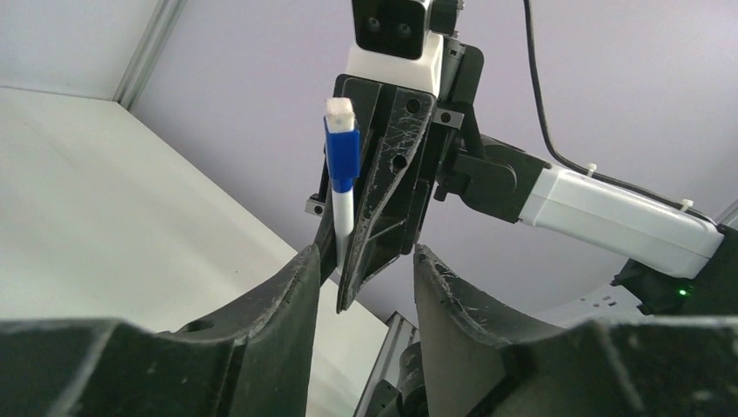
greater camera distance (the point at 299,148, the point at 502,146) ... the point at 299,148
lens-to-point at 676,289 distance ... 33.8 centimeters
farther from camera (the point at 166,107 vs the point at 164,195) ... the point at 166,107
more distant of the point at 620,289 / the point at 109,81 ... the point at 109,81
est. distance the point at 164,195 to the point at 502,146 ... 52.3 centimeters
